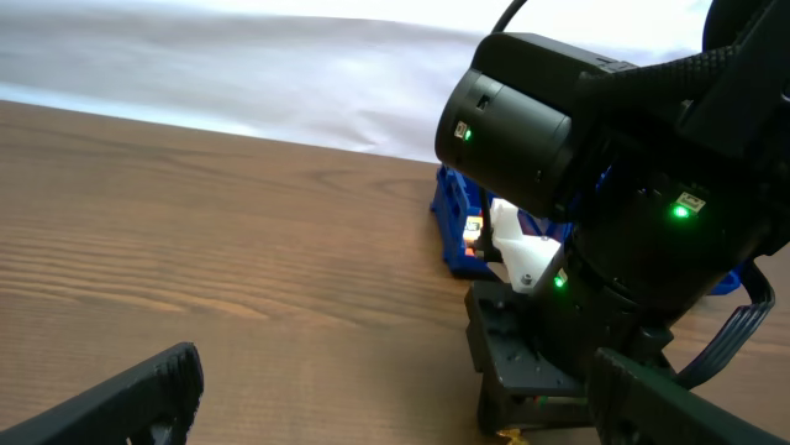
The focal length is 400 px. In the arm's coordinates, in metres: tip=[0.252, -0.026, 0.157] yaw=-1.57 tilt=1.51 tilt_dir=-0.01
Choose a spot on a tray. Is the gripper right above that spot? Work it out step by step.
Tray: pixel (451, 229)
Spot straight below the gripper: below the image
Offset right in the image ≈ 0.070 m
Offset up in the image ≈ 0.284 m
Image right, in the arm's axes = (cos(yaw), sin(yaw)) = (cos(-1.57), sin(-1.57)) = (0.001, -1.000)
Image up, in the arm's axes = (-sin(yaw), cos(yaw)) = (1.000, 0.001)
Move = offset right × image right + offset up × image up = 0.070 × (0.001, -1.000) + 0.284 × (1.000, 0.001) = (0.284, -0.070) m
Goal = tip + move = (0.252, -0.026) + (0.284, -0.070) = (0.536, -0.096) m
Length of the move = √(0.284² + (-0.070)²) = 0.292 m
Lined up (within 0.02 m)? 0.292 ≥ 0.02, so no
